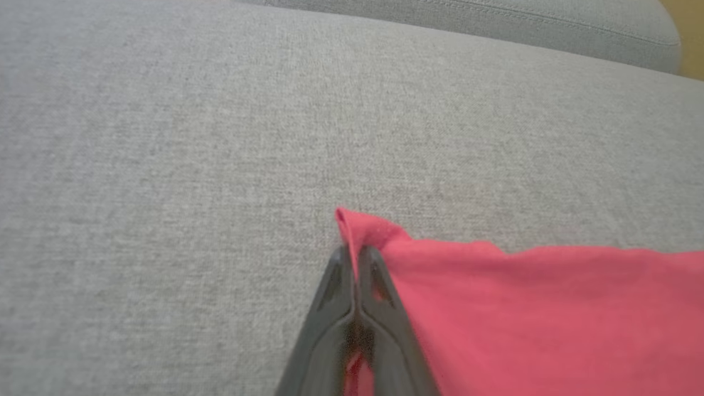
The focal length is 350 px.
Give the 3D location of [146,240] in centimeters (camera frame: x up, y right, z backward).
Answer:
(-1.2, -5.8, -9.7)

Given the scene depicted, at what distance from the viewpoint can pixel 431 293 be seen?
103 millimetres

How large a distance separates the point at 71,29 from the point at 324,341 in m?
0.182

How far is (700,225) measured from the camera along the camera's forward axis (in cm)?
13.7

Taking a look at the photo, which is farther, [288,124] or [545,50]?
[545,50]

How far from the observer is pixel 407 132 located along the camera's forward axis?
0.143 meters

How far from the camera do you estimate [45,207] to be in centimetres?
9.9

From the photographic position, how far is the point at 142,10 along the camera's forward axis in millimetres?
177

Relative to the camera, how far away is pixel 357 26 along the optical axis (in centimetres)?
21.1

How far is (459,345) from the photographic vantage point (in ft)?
0.308

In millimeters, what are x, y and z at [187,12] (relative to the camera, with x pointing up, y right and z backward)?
(94, -83, -181)

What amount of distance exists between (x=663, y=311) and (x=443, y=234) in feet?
0.261

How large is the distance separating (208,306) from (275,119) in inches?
2.97

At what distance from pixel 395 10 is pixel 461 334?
1.080 ft

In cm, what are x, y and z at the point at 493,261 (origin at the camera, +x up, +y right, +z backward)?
(-2.1, 4.5, -10.9)

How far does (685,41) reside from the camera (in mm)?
477

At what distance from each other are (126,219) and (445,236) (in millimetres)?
98

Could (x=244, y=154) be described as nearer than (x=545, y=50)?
Yes

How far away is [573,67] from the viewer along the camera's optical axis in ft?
0.704

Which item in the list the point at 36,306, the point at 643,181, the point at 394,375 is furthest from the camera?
the point at 643,181

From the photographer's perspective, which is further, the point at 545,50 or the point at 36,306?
the point at 545,50

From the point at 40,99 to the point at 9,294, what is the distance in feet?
0.257

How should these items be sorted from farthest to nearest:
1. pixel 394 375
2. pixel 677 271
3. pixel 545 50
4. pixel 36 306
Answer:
pixel 545 50 > pixel 677 271 > pixel 36 306 > pixel 394 375
